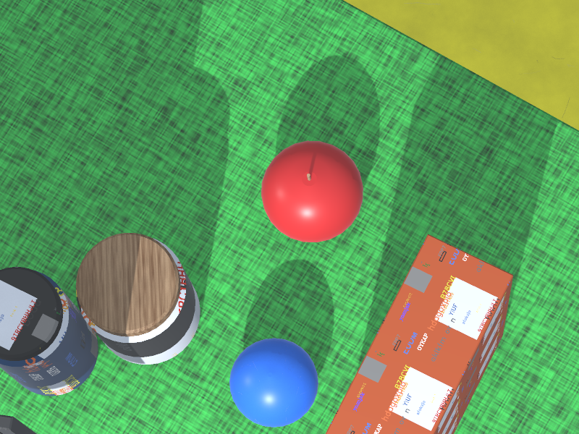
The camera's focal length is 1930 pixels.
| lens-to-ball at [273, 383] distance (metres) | 1.42 |
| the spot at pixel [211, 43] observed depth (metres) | 1.56 |
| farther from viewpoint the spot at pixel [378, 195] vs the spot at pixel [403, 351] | spot at pixel [378, 195] |
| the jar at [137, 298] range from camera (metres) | 1.40 |
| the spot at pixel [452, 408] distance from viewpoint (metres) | 1.32 |
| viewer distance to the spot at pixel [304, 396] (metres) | 1.43 |
